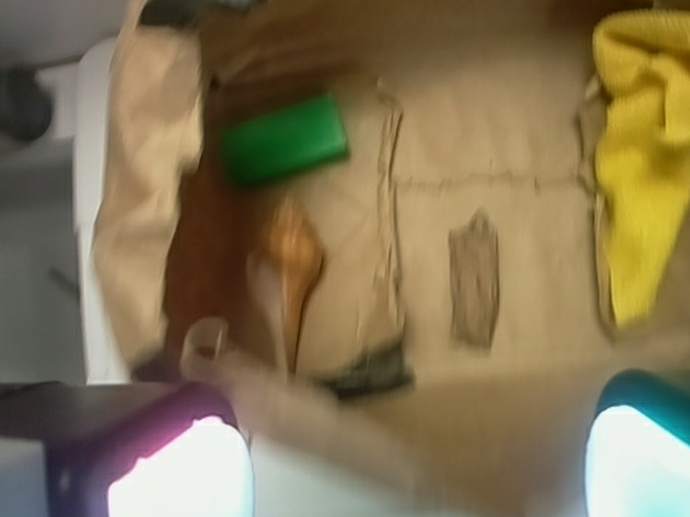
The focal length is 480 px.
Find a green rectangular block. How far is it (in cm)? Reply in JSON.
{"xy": [286, 139], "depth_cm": 24.2}
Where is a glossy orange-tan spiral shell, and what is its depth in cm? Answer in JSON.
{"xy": [290, 267], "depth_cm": 22.7}
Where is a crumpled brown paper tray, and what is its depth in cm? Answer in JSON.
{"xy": [121, 183], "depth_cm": 14.4}
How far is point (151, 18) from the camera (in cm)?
14.7
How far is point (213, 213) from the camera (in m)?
0.248
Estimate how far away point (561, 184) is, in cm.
25.0
